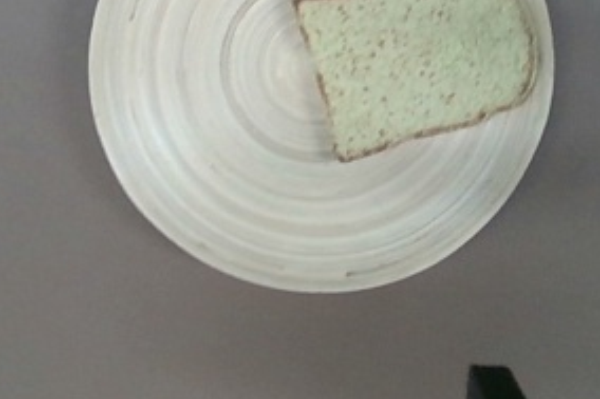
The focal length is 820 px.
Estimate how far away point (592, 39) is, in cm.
57.3
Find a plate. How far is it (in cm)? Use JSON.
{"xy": [208, 104], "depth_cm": 56.1}
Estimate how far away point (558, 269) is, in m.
0.608
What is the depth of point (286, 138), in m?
0.570
